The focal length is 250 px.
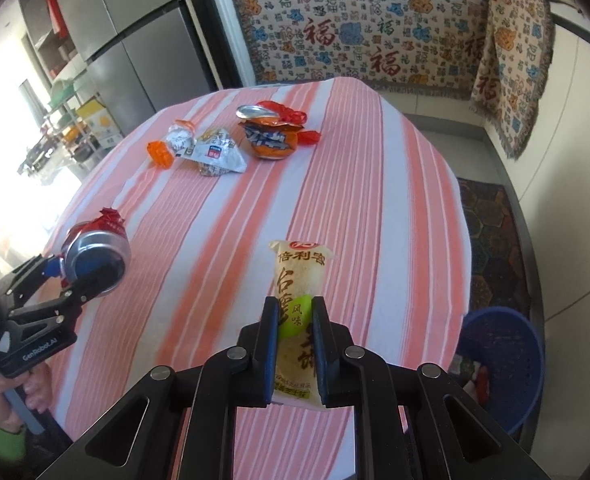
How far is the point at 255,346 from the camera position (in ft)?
0.283

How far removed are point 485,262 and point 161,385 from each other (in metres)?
0.847

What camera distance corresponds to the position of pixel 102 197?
0.343 metres

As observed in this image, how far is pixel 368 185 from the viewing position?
0.811ft

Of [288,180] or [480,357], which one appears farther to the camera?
[480,357]

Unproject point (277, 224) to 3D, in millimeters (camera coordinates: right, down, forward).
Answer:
(-17, -15, 241)

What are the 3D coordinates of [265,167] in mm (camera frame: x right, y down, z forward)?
(-36, -87, 291)

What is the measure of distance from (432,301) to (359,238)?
0.084m

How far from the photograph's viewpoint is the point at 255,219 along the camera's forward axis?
0.249 meters

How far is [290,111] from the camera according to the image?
1.000 ft

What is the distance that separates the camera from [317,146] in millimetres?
296

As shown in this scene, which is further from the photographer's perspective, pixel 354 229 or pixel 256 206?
pixel 256 206

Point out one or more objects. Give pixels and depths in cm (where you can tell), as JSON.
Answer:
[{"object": "orange crumpled can", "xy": [272, 143], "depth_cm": 28.9}, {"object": "yellow snack wrapper", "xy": [300, 280], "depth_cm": 12.7}, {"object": "blue basket", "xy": [501, 361]}, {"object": "small orange scrap", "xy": [160, 154], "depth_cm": 31.7}, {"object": "silver wrapper", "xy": [215, 154], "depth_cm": 27.6}]

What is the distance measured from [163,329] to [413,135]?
0.364m

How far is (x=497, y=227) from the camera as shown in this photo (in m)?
0.665

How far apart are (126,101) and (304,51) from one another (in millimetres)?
1074

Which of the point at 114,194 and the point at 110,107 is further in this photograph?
the point at 110,107

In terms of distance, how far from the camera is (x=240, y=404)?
0.065 meters
